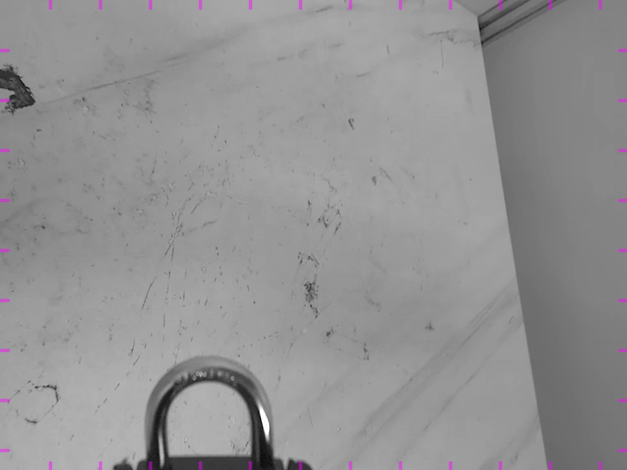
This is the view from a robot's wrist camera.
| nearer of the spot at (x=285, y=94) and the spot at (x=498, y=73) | The spot at (x=285, y=94). |
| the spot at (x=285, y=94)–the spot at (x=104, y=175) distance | 18.5 cm. |
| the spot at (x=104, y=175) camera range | 25.2 cm. |
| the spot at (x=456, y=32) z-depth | 63.4 cm. |
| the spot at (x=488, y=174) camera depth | 61.2 cm. |
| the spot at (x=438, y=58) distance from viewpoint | 58.4 cm. |
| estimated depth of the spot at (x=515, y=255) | 67.1 cm. |
